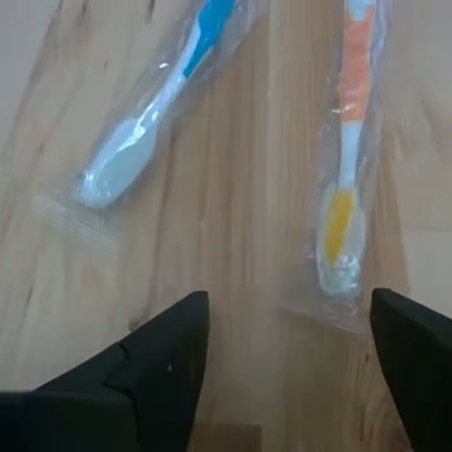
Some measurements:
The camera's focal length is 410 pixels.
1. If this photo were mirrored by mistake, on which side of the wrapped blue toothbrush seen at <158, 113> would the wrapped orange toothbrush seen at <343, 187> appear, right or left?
left
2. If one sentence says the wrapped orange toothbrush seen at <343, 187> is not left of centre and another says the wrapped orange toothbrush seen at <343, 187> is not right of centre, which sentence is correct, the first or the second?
the first
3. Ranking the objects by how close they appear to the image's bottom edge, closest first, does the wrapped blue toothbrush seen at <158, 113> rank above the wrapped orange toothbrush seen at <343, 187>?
no
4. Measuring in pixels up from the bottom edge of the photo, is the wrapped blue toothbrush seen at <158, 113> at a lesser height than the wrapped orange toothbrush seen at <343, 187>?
no
